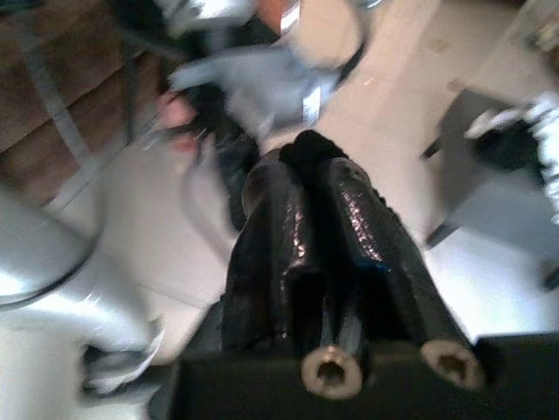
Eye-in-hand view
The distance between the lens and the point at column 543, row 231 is 34.5 inches.
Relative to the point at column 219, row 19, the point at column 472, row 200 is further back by 27.1 inches.
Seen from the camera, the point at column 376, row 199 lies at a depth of 3.0 inches.
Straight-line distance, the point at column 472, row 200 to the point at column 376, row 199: 37.5 inches.
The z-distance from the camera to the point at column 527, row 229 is 34.9 inches.
